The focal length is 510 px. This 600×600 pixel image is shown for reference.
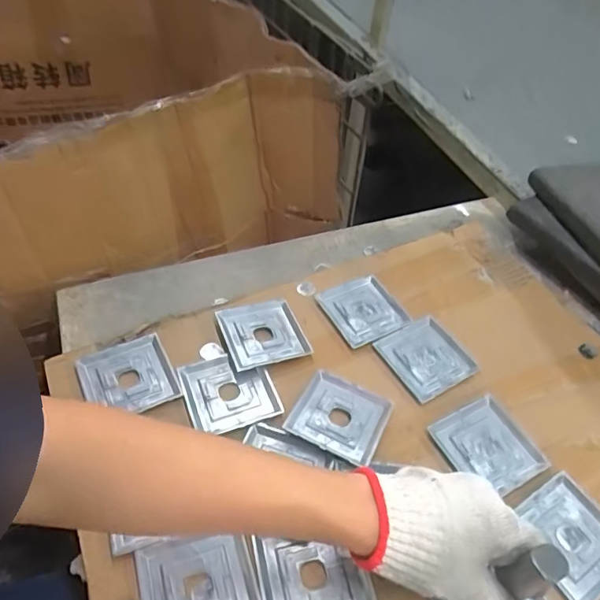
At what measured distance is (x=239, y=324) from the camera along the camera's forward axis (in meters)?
0.589

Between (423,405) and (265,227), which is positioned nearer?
(423,405)

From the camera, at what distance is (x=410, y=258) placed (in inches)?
27.31

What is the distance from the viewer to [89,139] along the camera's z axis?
2.057 ft

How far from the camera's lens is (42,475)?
27.4cm

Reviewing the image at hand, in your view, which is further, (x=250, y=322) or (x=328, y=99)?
(x=328, y=99)

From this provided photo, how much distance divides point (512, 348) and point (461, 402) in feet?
0.335

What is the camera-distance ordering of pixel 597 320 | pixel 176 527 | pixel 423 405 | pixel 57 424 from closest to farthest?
pixel 57 424
pixel 176 527
pixel 423 405
pixel 597 320

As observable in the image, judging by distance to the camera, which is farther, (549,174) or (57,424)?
(549,174)

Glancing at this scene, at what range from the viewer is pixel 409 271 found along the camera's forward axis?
2.207ft

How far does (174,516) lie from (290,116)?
1.962ft

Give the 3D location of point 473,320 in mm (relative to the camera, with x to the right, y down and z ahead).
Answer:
(213, 26, 619)

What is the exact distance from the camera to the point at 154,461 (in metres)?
0.302

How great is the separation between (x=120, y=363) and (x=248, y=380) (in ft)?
0.465

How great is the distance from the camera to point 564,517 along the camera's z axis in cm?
47.1

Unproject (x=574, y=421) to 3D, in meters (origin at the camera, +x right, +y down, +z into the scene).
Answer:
(0.296, 0.131, 0.545)

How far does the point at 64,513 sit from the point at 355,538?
183 millimetres

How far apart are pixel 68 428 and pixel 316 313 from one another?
0.368 metres

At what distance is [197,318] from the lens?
60.9 centimetres

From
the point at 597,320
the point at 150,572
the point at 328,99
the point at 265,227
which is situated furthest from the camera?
the point at 265,227

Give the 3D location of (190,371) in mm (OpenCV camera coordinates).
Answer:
(-118, 77, 546)

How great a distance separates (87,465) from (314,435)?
0.258m

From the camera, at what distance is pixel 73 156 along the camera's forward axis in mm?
635
